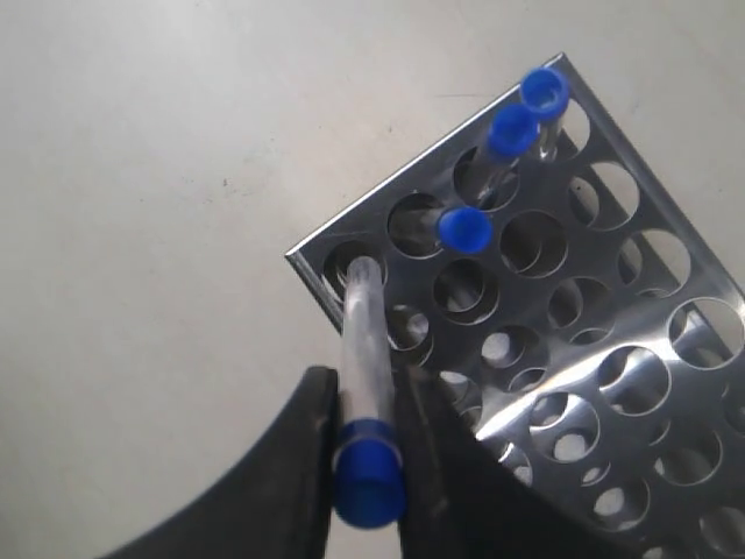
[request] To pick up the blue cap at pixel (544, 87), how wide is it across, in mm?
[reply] Approximately 12 millimetres.
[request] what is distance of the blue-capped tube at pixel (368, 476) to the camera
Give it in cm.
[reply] 8.7 centimetres from the camera.
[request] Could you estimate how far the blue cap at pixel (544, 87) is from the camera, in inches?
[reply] Close to 5.9 inches.
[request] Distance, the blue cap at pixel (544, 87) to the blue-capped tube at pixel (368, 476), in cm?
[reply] Around 10.9 centimetres, point to point.
